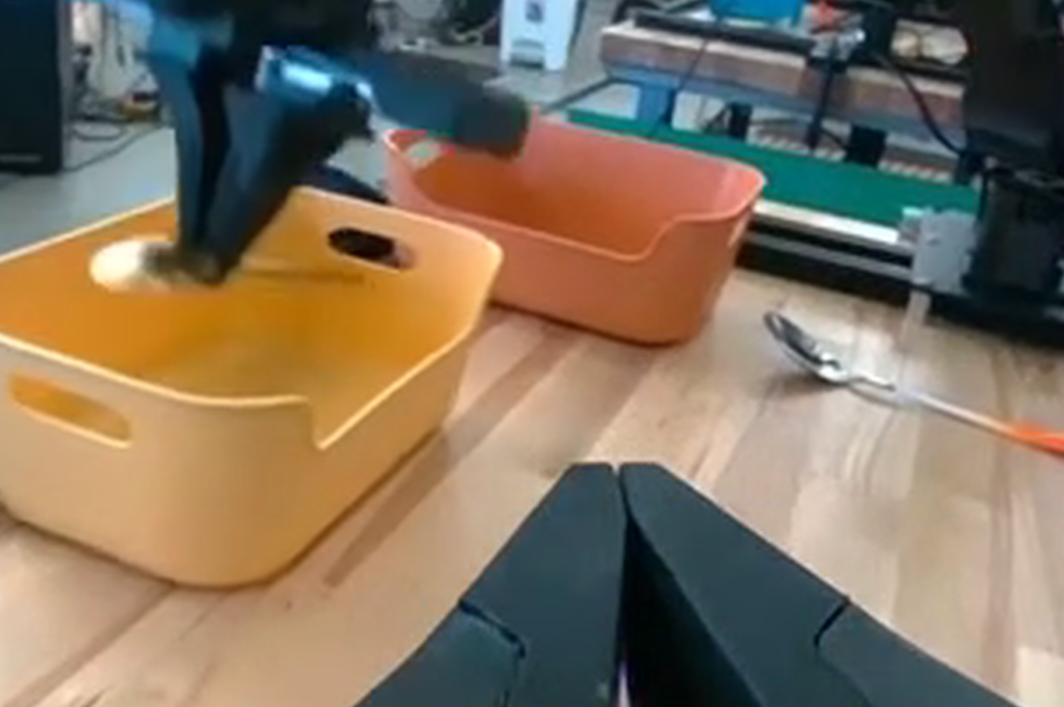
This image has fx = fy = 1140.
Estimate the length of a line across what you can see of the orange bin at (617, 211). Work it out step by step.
Physical size ~ 19.6 cm
Opposite edges: (389, 185), (734, 262)
Size in the image = sqrt((734 - 389)**2 + (262 - 185)**2) = 353 px
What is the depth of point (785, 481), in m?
0.50
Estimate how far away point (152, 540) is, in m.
0.38
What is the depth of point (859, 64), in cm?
181.6
